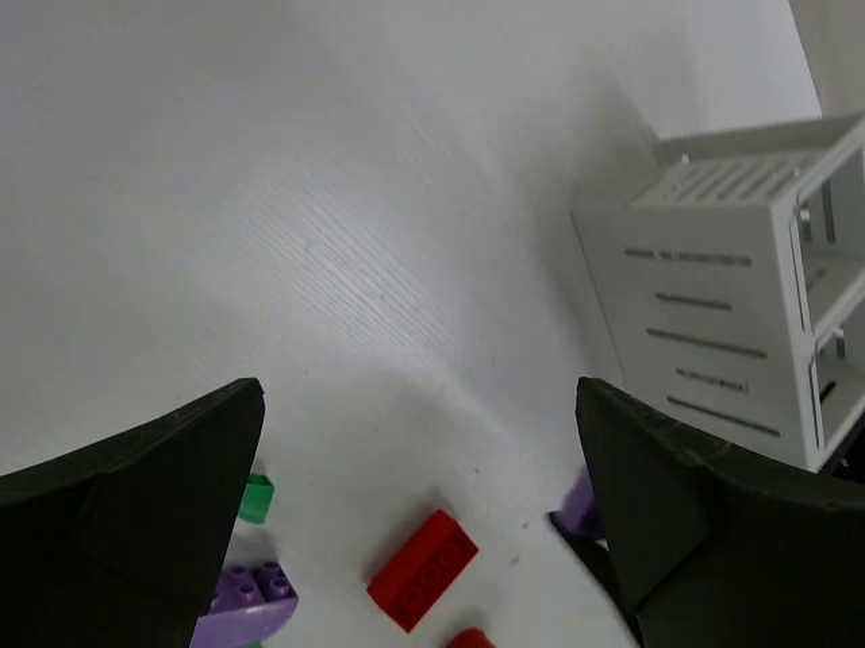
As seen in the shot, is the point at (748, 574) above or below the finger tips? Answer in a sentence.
The point at (748, 574) appears below the finger tips in the shot.
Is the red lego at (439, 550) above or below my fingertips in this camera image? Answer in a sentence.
In the camera image, the red lego at (439, 550) is below the fingertips.
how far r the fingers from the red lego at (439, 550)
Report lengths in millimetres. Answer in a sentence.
The red lego at (439, 550) lies roughly 196 millimetres from the fingertips.
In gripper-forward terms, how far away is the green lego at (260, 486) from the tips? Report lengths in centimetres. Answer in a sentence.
The forward distance from the fingertips along the tool axis to the green lego at (260, 486) is 1.9 centimetres.
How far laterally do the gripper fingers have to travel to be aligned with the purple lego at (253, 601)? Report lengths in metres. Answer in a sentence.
Measured sideways from the fingers, the position of the purple lego at (253, 601) is 0.079 metres to the left.
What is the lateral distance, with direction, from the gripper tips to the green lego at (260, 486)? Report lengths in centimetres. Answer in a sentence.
For the fingers to line up with the green lego at (260, 486), the hand should shift 7.8 centimetres to the left.
